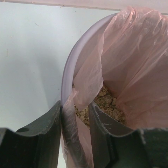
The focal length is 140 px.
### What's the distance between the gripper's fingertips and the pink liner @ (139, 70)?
The pink liner @ (139, 70) is 11.5 cm away.

